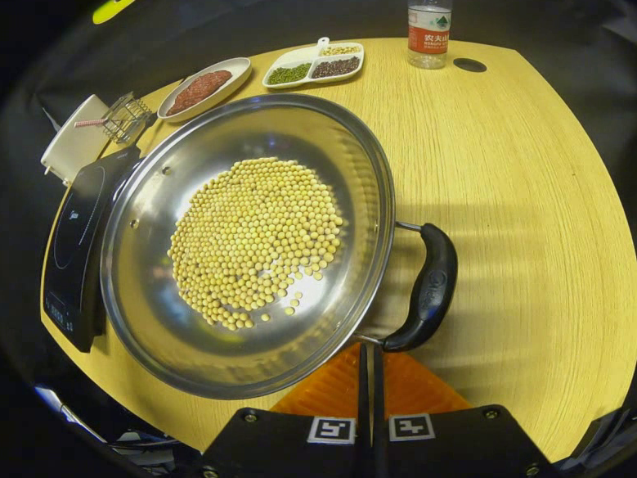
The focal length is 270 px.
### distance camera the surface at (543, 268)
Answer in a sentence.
The surface at (543, 268) is at a depth of 15.8 cm.

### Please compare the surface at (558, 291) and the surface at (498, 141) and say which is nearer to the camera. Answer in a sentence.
Between the surface at (558, 291) and the surface at (498, 141), the one closer to the camera is the surface at (558, 291).

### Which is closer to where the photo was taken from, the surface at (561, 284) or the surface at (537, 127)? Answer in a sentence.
Between the surface at (561, 284) and the surface at (537, 127), the one that comes first in depth is the surface at (561, 284).

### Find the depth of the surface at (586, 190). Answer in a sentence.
The distance between the lens and the surface at (586, 190) is 16.5 cm.

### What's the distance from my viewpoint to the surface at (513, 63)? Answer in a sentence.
Measured from the camera, the surface at (513, 63) is 27.2 cm away.

